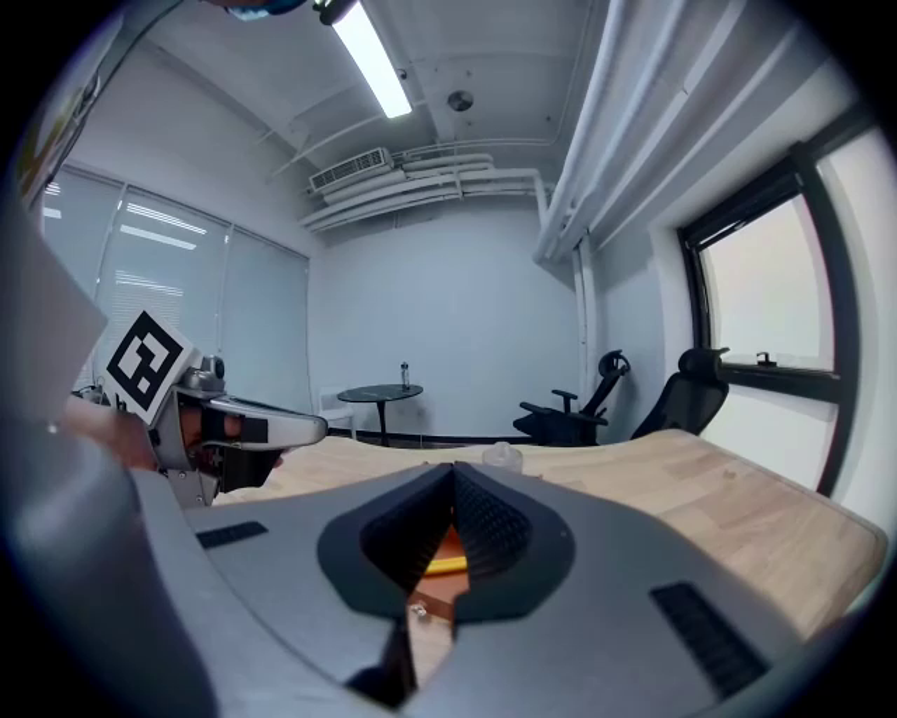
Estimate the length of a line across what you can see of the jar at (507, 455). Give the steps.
Actual span ≈ 6.6 cm
Opposite edges: (484, 450), (524, 460)
Apparent span = √((524 - 484)² + (460 - 450)²) = 41 px
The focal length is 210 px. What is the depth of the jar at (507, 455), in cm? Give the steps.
Depth = focal length × actual span / apparent span = 210 × 6.6 / 41 = 33.8 cm
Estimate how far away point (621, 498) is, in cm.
32.1
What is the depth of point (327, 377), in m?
2.403
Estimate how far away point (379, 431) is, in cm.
241.1
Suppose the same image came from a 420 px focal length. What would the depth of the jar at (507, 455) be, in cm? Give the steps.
Depth = focal length × actual span / apparent span = 420 × 6.6 / 41 = 67.6 cm
